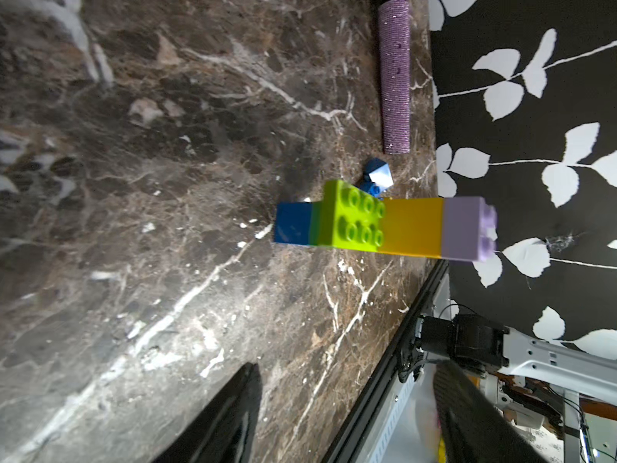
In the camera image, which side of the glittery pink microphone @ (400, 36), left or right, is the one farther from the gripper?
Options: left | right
right
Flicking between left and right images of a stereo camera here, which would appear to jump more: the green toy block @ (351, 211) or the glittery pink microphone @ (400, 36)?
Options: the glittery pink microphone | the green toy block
the green toy block
